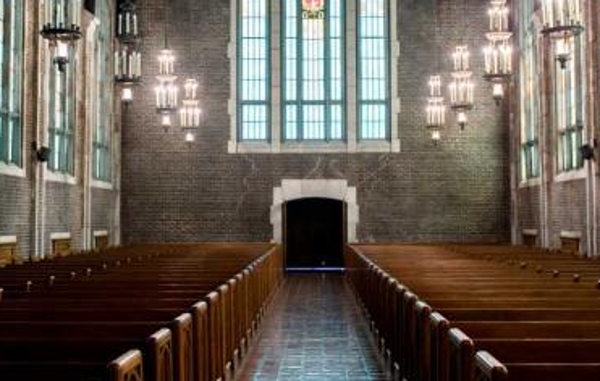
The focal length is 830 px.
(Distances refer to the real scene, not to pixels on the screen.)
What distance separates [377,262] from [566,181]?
20.2 ft

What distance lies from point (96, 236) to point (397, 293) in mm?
13377

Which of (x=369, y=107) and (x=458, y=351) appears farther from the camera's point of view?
(x=369, y=107)

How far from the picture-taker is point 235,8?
21948 millimetres

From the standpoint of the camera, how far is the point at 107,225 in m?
20.7

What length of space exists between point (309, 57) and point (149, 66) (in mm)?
4244

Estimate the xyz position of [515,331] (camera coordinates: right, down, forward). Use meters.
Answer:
(1.21, 0.80, 4.73)

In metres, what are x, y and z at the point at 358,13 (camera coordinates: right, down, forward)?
(1.53, -4.68, 22.01)

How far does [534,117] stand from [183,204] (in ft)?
29.7

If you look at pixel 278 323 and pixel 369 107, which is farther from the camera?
pixel 369 107

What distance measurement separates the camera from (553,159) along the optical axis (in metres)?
18.0

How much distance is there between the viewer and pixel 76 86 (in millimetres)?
18501

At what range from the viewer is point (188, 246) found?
65.4ft

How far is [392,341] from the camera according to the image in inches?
311

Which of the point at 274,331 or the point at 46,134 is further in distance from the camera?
the point at 46,134

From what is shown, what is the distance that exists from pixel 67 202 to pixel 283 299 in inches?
211

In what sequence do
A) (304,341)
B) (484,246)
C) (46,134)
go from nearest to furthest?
(304,341)
(46,134)
(484,246)

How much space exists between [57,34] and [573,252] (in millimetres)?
9957

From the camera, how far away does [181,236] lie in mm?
21690

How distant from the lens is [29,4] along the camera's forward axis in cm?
1500

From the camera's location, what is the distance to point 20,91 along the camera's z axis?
49.1 feet

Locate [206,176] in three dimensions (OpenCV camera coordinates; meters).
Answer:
(-2.46, -0.36, 21.81)

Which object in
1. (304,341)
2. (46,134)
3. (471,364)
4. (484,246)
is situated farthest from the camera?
(484,246)
